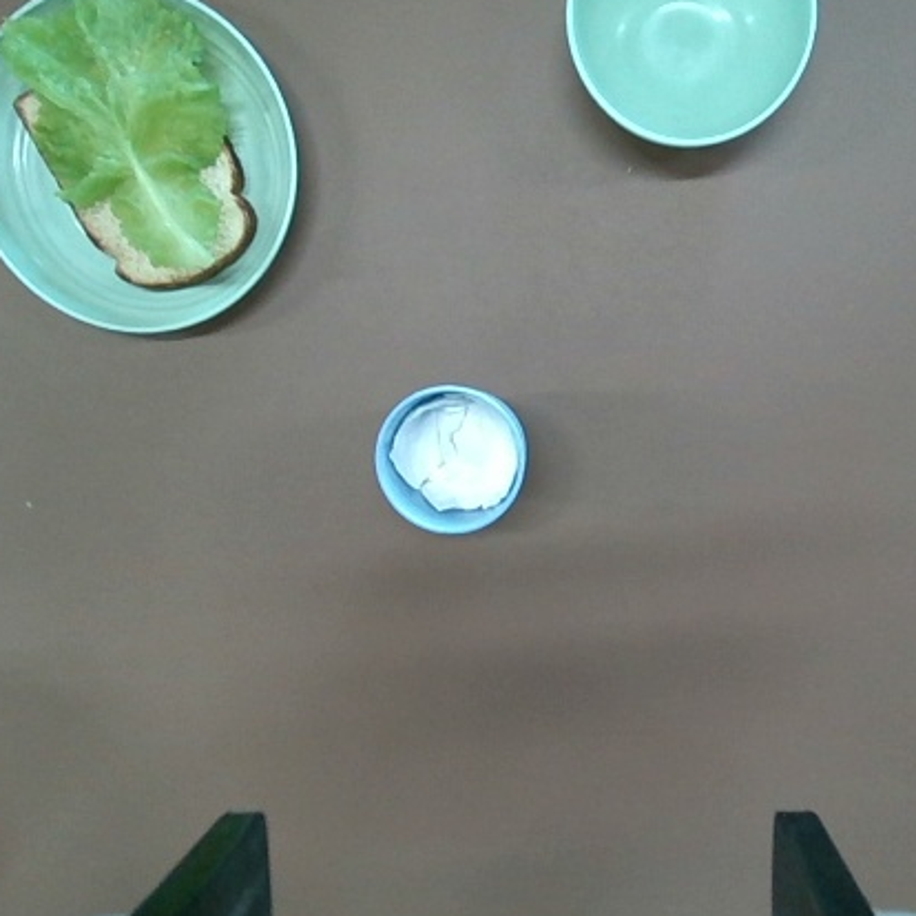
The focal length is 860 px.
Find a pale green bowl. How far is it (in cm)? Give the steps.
Position in the image: (691, 54)
Edges: (574, 57), (808, 57)
Size in pixels = 808 - 574 = 234 px
Physical size ≈ 13.2 cm
Distance = focal length * physical size / size in pixels = 860 * 13.2 / 234 = 48.5 cm
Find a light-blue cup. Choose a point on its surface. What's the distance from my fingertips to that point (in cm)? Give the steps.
Where the fingertips would meet: pixel (523, 831), depth ≈ 16.4 cm
Light-blue cup: pixel (445, 521), depth ≈ 49.7 cm
Ahead = object depth - fingertip depth = 49.7 - 16.4 = 33.3 cm
Right of the fingertips ≈ -6.6 cm
Down from the fingertips ≈ -5.4 cm
Total distance = sqrt(ahead^2 + right^2 + down^2) = sqrt(33.3^2 + (-6.6)^2 + (-5.4)^2) = 34.4 cm
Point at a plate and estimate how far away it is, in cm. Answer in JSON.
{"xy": [32, 226], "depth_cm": 52.9}
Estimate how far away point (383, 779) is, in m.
0.601
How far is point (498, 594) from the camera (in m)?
0.576
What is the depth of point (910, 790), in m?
0.595
